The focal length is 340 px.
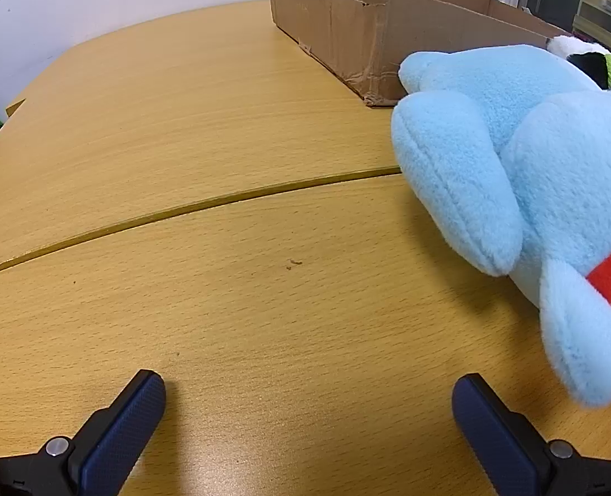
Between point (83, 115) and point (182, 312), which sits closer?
point (182, 312)

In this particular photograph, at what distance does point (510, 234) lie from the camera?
0.089m

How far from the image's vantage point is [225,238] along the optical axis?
0.154 meters

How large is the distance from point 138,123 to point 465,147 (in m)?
0.236

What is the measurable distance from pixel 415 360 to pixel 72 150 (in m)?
0.275

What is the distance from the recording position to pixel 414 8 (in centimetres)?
17.7

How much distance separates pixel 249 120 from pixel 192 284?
0.441 feet

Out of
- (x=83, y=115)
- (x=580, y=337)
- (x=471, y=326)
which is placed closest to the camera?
(x=580, y=337)

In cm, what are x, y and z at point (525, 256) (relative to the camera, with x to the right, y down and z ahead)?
(7.2, 0.2, 9.5)

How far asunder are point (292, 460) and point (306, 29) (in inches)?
14.19

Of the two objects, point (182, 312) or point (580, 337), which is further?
point (182, 312)

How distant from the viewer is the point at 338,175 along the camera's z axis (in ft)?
0.598

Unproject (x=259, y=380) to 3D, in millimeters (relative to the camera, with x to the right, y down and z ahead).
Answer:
(-16, 46, 112)

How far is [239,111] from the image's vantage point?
233mm

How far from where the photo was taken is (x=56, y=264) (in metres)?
0.145

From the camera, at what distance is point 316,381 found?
112 mm

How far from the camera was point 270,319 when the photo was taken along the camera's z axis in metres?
0.128

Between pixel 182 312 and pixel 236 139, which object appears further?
pixel 236 139

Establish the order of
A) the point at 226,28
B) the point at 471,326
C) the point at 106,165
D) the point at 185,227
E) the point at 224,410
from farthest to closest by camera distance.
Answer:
the point at 226,28, the point at 106,165, the point at 185,227, the point at 471,326, the point at 224,410

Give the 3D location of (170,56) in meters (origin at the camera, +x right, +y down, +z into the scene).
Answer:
(-0.167, -0.242, 0.353)

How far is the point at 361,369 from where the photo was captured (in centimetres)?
11.4

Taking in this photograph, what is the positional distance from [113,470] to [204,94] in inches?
10.67

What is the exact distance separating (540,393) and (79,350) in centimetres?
19.0
